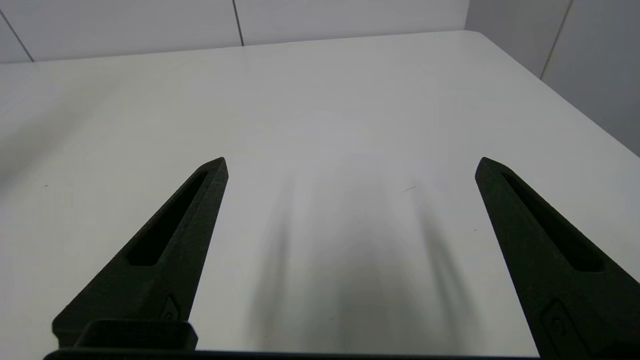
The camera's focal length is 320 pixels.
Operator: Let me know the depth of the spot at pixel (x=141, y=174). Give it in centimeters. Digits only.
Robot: 31.3
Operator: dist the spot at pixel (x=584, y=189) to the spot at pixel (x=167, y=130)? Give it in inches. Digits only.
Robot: 16.3
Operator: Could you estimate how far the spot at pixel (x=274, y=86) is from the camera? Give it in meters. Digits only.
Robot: 0.440
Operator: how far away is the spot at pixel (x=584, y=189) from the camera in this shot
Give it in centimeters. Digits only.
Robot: 26.5
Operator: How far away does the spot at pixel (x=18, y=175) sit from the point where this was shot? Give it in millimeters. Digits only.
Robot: 323
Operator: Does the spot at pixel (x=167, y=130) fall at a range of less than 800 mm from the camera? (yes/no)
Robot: Yes.
